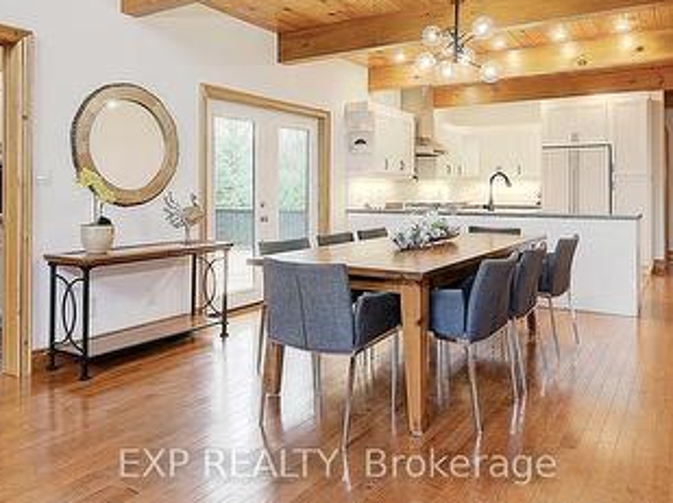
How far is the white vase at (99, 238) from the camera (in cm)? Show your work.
Edge pixels: (80, 236), (115, 236)
Real size: about 22.0 cm
Apparent size = 115 - 80 = 35 px
Focal length: about 610 px
Distance = focal length * real size / apparent size = 610 * 22.0 / 35 = 383.4 cm
